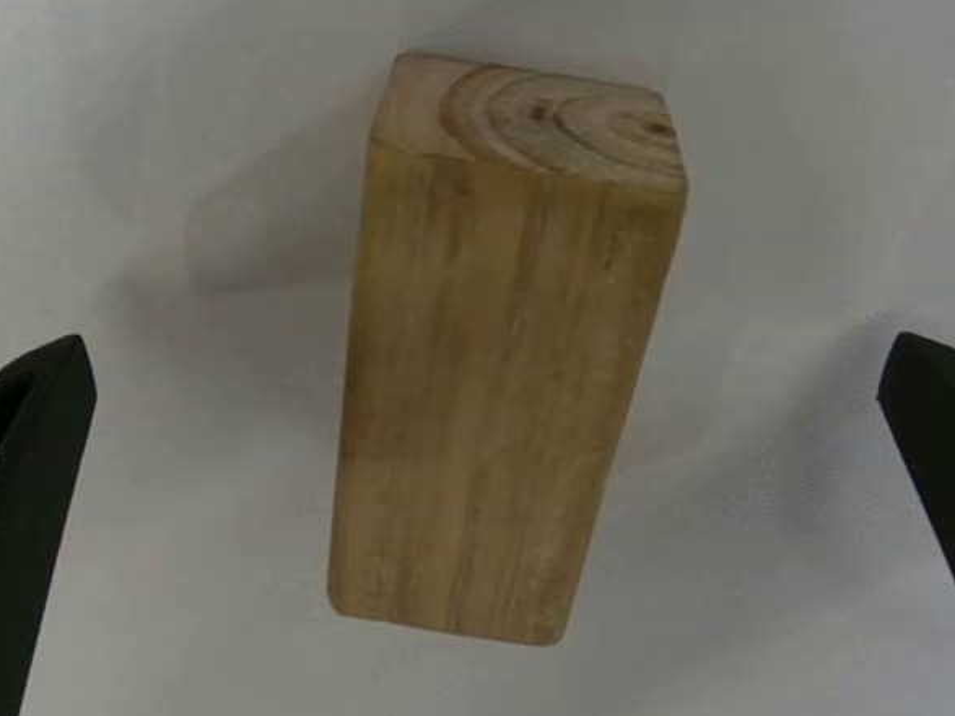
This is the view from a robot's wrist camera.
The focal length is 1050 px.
need width of the chunky light-tan wooden block at pixel (501, 368)
Reply in plain English. Answer: I'd estimate 28 mm.
I'm curious how long the chunky light-tan wooden block at pixel (501, 368) is. Reply in plain English. Answer: Probably 64 mm.
how far away is the chunky light-tan wooden block at pixel (501, 368) from the camera in this shot
Reply in plain English. Answer: I'd estimate 104 mm.
